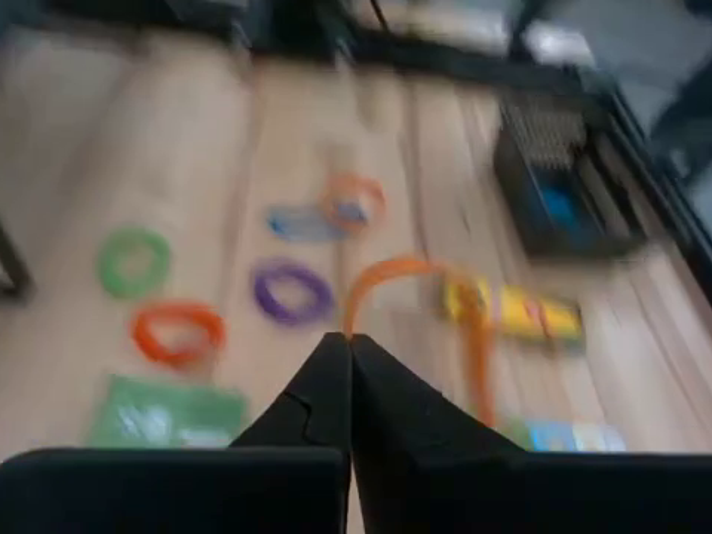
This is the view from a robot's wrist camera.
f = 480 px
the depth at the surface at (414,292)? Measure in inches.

Maybe 13.9 in.

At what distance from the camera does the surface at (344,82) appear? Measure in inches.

Approximately 20.0 in.

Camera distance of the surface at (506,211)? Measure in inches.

Roughly 17.1 in from the viewpoint.

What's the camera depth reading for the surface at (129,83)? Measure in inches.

Approximately 16.8 in.

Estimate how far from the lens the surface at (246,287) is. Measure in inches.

The depth is 12.7 in.

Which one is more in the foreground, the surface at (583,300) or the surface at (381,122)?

Should be the surface at (583,300).

